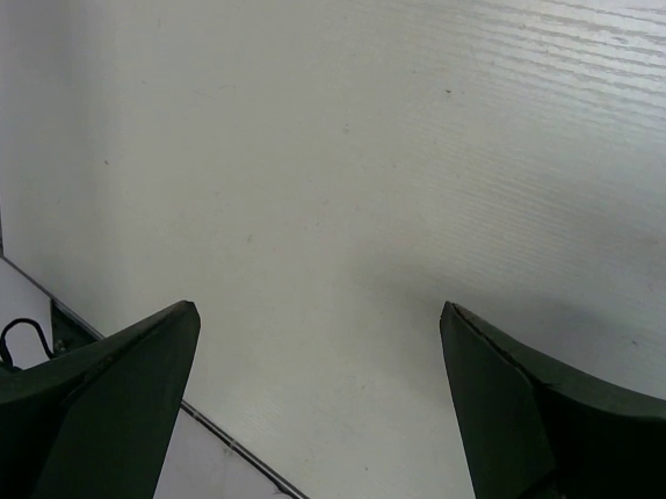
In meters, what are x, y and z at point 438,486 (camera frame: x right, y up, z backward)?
(0.073, -0.165, -0.308)

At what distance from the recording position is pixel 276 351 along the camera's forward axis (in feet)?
1.218

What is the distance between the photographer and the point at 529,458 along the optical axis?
82 mm

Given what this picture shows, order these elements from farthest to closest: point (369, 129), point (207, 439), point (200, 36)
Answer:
point (207, 439) > point (200, 36) > point (369, 129)

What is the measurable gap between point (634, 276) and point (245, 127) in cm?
26.8

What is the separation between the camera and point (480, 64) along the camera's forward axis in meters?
0.241

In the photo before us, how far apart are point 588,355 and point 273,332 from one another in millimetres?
228

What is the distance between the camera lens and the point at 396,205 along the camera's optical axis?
0.285 meters

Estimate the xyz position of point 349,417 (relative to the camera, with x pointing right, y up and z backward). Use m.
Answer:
(0.013, -0.127, -0.341)

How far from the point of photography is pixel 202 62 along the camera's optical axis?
35.5 centimetres

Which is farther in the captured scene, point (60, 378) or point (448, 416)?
point (448, 416)

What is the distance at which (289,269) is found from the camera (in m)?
0.346

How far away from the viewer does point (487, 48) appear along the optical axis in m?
0.238

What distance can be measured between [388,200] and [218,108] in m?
0.161

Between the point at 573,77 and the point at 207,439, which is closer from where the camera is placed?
the point at 573,77

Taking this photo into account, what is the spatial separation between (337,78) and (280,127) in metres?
0.057

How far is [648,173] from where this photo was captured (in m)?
0.209

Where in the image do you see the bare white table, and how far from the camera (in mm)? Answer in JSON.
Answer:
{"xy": [373, 152], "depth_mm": 287}
